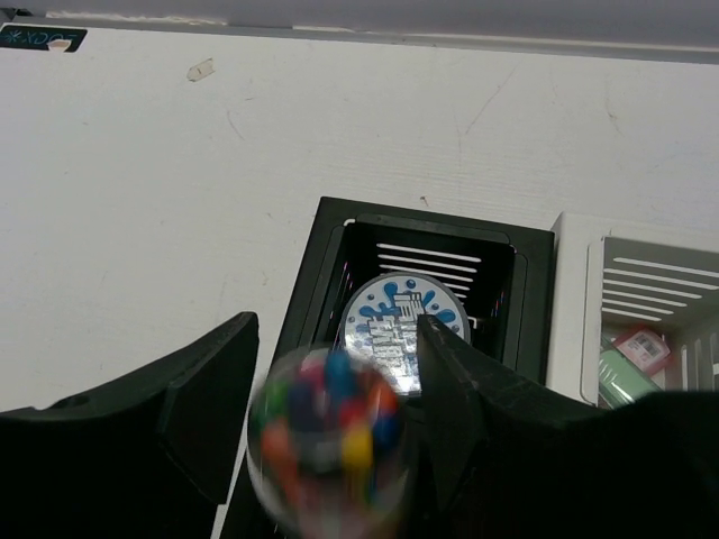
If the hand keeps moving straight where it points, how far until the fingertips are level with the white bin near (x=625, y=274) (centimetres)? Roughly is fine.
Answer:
Approx. 5 cm
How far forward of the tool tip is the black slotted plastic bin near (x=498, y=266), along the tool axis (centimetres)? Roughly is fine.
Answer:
Approx. 5 cm
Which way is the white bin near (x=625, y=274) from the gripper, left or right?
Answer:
Right
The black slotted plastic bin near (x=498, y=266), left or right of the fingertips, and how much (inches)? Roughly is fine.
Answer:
3 in right
